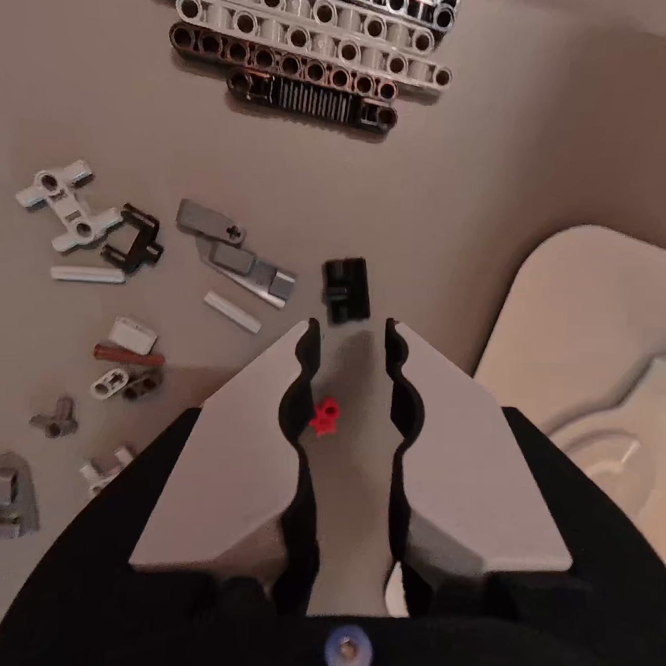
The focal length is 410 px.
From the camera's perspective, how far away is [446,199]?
0.162m

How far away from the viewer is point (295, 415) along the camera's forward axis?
9.8cm

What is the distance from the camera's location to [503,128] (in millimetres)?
157

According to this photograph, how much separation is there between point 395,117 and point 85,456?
18.0cm

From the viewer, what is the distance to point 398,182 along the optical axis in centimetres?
15.9

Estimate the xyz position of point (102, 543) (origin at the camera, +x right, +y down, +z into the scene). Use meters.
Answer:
(-0.036, 0.033, 0.065)

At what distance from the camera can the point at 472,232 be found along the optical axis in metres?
0.167

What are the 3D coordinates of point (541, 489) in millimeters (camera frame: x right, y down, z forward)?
(38, 29, 71)

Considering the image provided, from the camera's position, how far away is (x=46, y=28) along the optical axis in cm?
13.7

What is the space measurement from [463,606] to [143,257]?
5.64 inches

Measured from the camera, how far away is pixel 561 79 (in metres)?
0.155

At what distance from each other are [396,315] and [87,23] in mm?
137

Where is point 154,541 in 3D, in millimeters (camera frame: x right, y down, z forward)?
(-28, 33, 65)

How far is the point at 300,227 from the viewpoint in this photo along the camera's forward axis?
16.0cm

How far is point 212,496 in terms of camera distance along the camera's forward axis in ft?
0.235

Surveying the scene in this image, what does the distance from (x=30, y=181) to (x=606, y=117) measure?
20.8 centimetres
